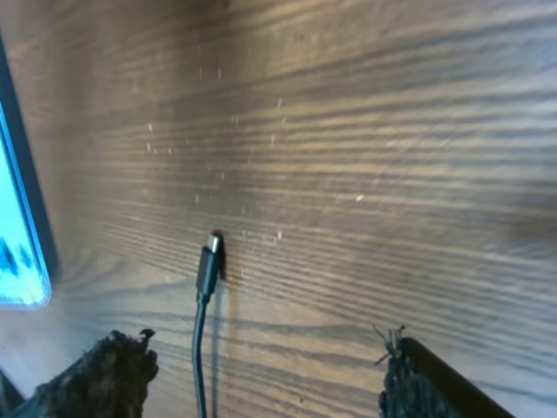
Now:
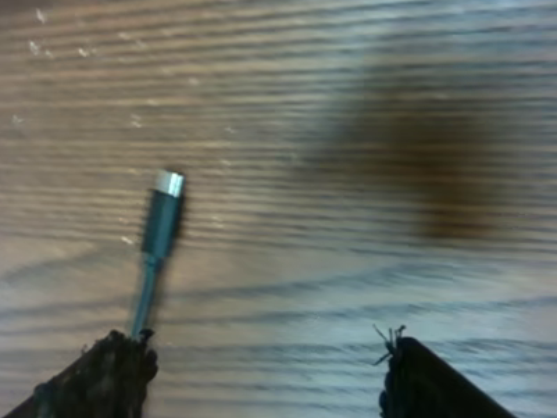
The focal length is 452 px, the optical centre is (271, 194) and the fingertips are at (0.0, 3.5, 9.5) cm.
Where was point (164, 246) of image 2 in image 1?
[209, 286]
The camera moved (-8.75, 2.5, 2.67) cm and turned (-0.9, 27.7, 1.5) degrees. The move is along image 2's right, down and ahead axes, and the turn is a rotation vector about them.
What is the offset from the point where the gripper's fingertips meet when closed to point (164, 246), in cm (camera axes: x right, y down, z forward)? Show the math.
In image 1: (209, 286)
Lens distortion: small
Corrected for the turn = (209, 286) rotated by (0.9, -27.7, -1.5) degrees = (-48, 303)
Disparity in x = -48 − 164 = -212 px
Pixels from centre = -48 − 271 = -319 px
Depth = (focal length × move right − pixels from centre × move ahead) ÷ disparity = (452 × (-8.75) − (-319) × 2.67) ÷ (-212) = (-3955 − (-851.73)) ÷ (-212) = -3103.27 ÷ (-212) = 14.6 cm
Right of the camera = (x − centre x) × depth ÷ focal length = (164 − 271) × 14.6 ÷ 452 = -3.5 cm
Down from the camera = (y − centre y) × depth ÷ focal length = (246 − 194) × 14.6 ÷ 452 = 1.7 cm
From the fingertips = (right, down, depth) − fingertips = (-3.5, 1.7, 14.6) − (0.0, 3.5, 9.5) = (-3.5, -1.8, 5.1) cm
Would closing now pinch that exact spot? no
